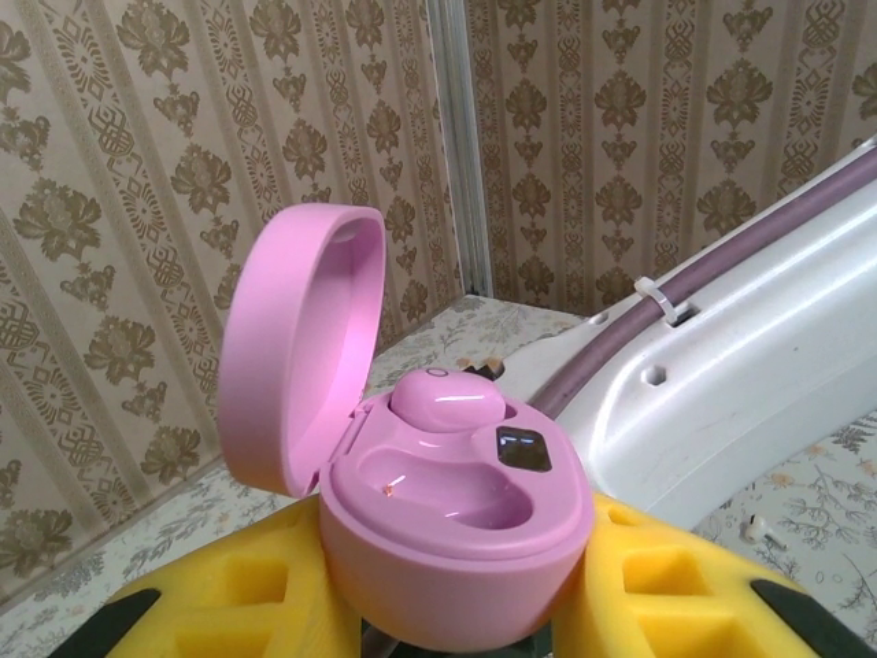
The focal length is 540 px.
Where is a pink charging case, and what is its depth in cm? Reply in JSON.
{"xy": [455, 527], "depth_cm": 6.3}
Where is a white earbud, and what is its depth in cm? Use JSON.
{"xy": [759, 531], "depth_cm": 42.5}
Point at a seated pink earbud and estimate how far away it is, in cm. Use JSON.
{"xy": [433, 398], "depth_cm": 9.2}
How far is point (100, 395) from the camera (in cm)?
52.9
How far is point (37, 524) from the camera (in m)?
0.51
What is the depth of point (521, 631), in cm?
6.7
